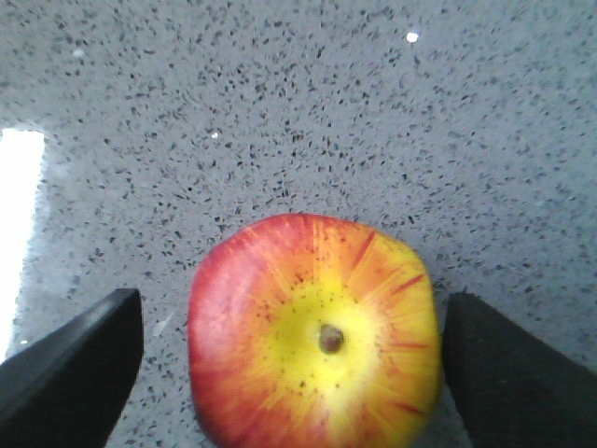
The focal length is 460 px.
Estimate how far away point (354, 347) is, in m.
0.10
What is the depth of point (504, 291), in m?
0.17
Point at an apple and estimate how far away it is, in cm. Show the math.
Pixel: (313, 333)
Edge pixels: (188, 330), (437, 330)
Apparent size = 437 − 188 = 249 px
True size ≈ 5.9 cm
Distance from the camera = focal length × true size / apparent size = 460 × 5.9 / 249 = 10.9 cm
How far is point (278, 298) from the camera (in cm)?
10.7
